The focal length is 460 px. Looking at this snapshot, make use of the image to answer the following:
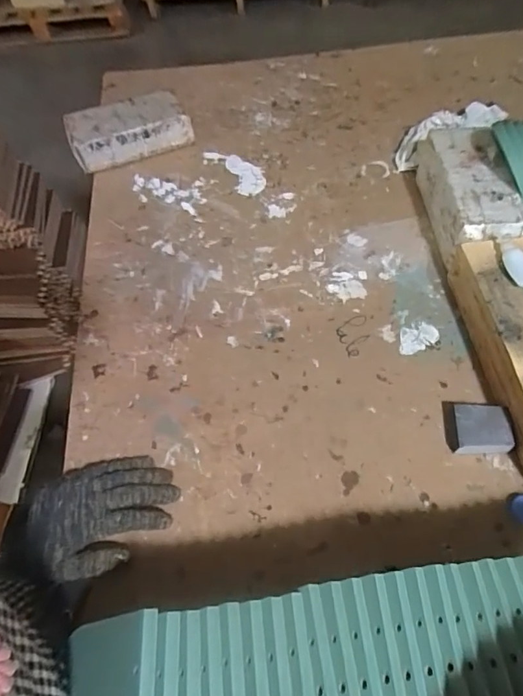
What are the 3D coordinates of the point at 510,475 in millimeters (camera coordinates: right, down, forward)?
(309, 158, 531)

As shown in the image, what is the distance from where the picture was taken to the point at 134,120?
895mm

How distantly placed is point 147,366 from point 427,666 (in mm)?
482

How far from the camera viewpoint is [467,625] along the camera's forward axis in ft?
1.14

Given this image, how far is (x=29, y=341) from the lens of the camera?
60.29 inches

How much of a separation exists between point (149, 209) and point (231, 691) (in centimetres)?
73.4

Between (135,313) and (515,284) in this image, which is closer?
(515,284)

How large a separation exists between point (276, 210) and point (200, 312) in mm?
247

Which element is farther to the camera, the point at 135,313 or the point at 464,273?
the point at 135,313

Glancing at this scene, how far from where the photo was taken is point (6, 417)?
147.6 centimetres

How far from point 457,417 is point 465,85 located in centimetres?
72.2

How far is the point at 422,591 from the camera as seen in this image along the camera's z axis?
0.36 metres

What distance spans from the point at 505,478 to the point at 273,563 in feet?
0.97

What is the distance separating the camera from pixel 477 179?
672mm

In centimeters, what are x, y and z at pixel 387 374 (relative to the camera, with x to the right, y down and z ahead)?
(17.7, 3.8, 61.8)

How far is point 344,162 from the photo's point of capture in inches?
34.22

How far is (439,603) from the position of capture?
358 mm

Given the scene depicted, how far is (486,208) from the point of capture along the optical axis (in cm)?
64.1

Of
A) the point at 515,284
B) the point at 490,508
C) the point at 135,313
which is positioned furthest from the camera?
the point at 135,313

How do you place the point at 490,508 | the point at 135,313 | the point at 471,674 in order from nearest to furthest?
the point at 471,674
the point at 490,508
the point at 135,313

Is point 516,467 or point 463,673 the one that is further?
point 516,467

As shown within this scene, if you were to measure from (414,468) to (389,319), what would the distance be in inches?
8.95

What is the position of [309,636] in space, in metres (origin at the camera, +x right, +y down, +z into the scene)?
(0.040, 0.227, 0.353)
